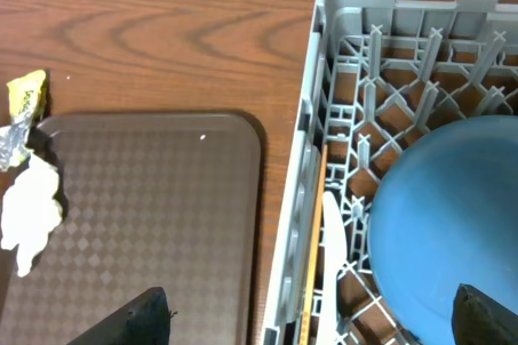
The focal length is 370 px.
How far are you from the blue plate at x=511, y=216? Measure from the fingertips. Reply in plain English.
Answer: 193 mm from the fingertips.
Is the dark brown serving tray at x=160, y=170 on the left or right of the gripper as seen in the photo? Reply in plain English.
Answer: I'm going with left.
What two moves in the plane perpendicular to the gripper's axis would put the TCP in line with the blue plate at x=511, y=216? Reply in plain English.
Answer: Go 127 mm to the right and 48 mm down.
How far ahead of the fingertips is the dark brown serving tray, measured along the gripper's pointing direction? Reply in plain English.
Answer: 319 mm along the approach axis.
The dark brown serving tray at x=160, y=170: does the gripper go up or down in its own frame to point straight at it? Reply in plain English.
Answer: It's down in the gripper's frame.
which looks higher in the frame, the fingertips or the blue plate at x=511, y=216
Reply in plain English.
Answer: The blue plate at x=511, y=216 is higher in the frame.
